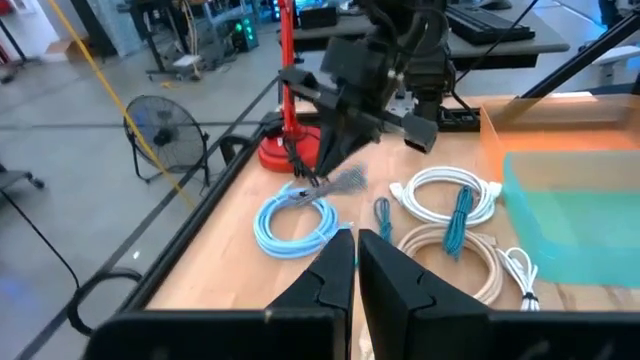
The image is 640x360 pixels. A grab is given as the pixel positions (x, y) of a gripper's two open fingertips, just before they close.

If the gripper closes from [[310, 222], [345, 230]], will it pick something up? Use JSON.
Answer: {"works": true}

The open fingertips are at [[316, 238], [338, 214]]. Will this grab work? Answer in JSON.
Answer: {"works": false, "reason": "too_narrow"}

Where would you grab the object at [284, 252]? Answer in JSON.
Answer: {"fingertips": [[244, 223], [285, 225]]}

